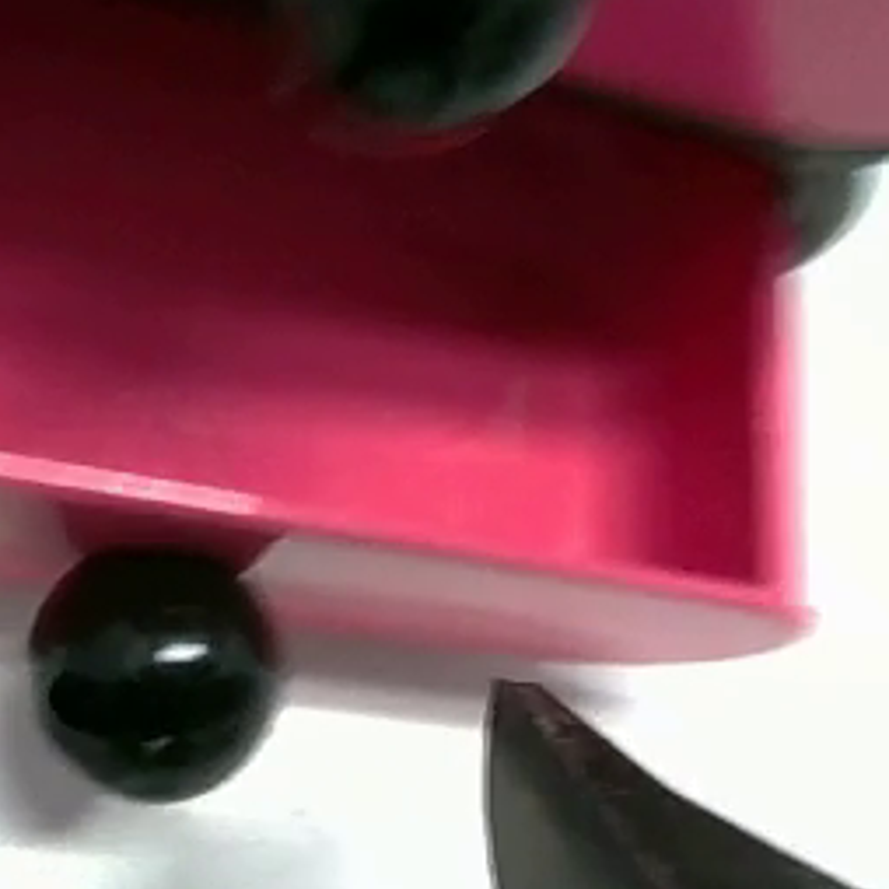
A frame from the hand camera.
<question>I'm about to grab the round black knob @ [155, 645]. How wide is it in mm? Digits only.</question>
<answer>28</answer>
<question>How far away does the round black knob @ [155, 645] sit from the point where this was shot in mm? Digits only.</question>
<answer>153</answer>
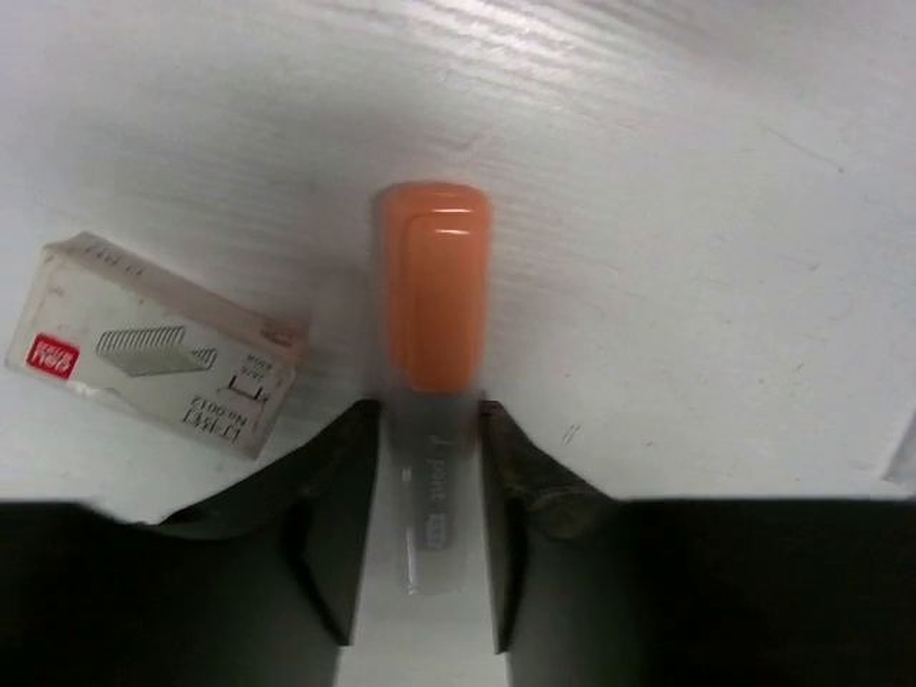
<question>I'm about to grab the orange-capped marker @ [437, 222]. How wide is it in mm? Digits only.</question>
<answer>21</answer>
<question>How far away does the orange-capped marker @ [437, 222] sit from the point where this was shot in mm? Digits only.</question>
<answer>116</answer>
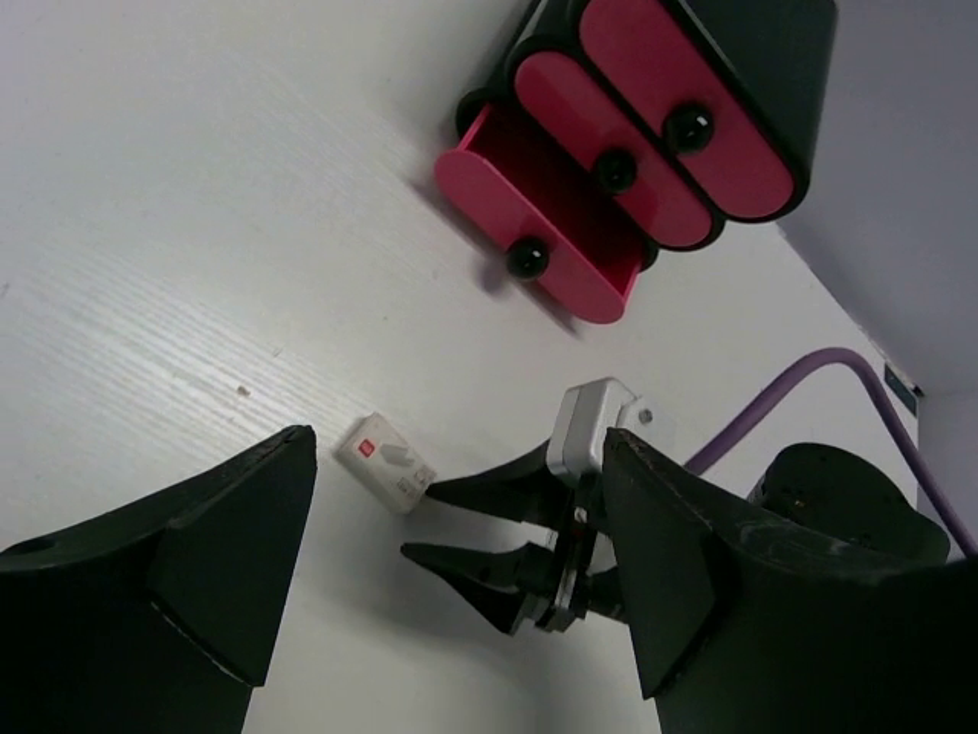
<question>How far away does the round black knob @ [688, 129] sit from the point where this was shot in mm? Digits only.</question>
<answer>346</answer>
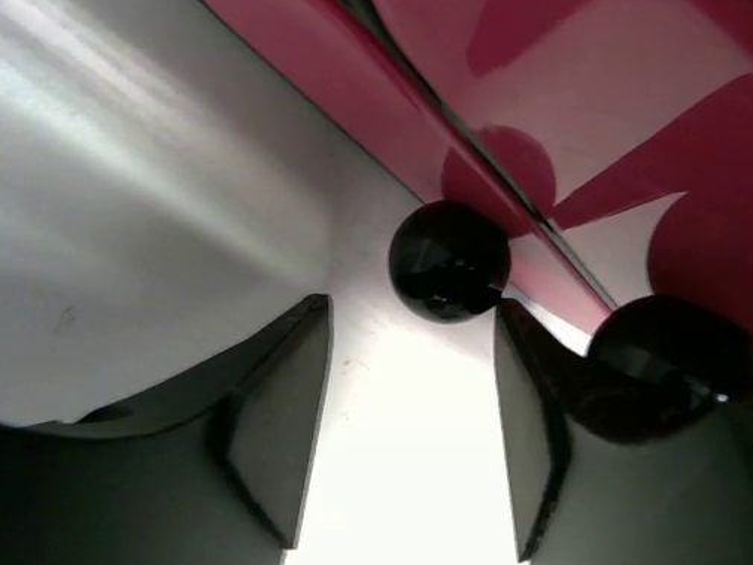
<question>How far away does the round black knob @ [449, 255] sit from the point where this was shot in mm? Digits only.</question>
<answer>137</answer>
